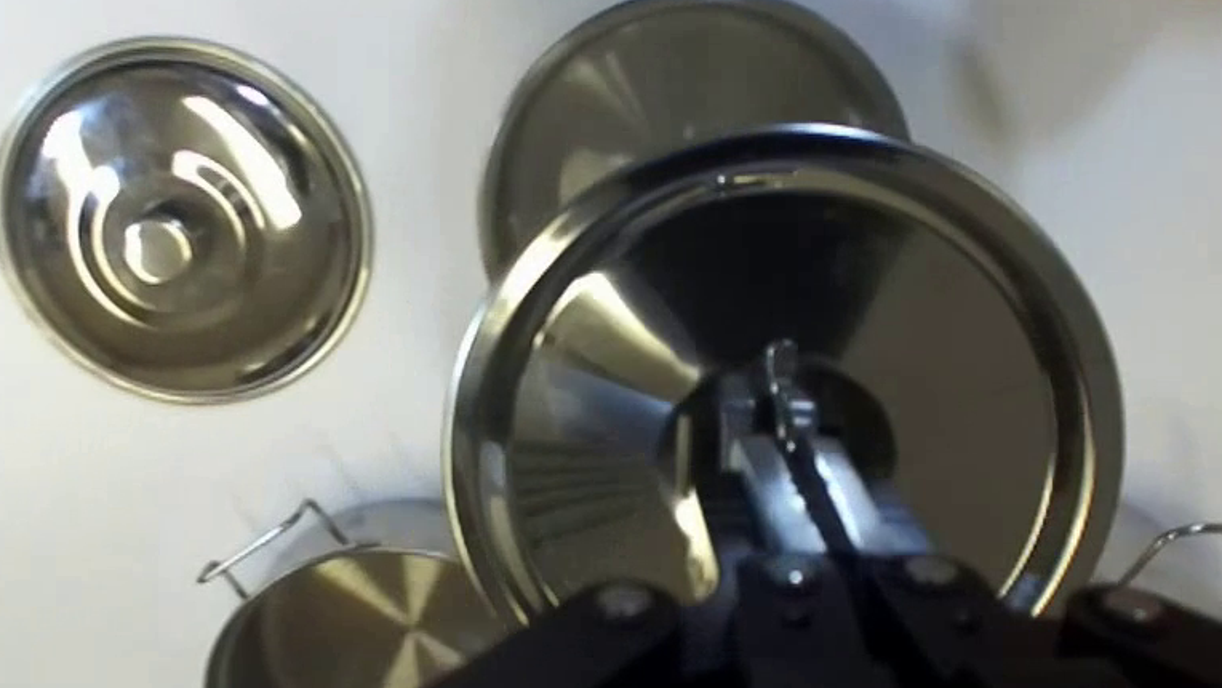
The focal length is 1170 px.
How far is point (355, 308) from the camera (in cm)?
29.4
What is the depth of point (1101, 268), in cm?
29.0
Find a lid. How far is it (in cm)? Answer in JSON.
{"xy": [179, 207], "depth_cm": 28.1}
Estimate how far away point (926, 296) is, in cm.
18.6
